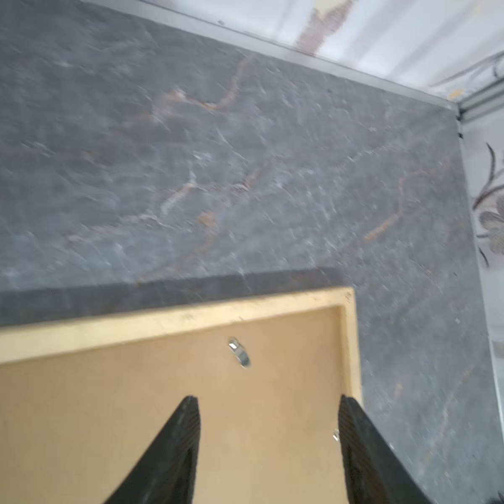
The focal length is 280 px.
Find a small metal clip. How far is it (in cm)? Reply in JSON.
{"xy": [238, 350], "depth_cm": 21.0}
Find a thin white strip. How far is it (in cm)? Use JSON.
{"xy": [238, 40], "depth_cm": 25.4}
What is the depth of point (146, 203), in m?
0.195
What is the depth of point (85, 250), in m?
0.174
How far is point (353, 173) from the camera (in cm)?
31.5
